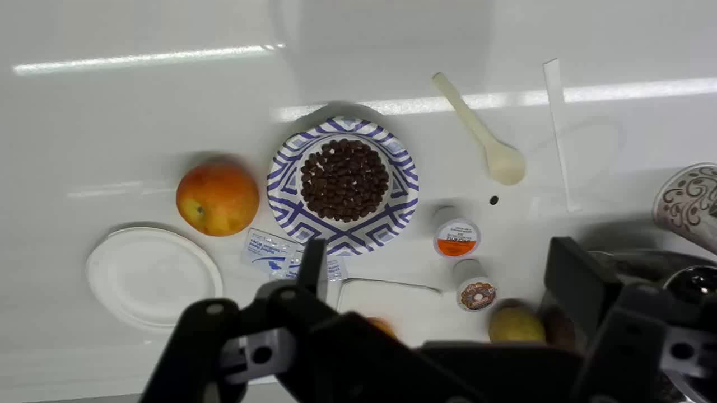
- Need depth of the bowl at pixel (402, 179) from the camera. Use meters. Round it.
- The depth is 0.42 m.
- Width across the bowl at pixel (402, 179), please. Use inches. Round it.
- Roughly 6 in.
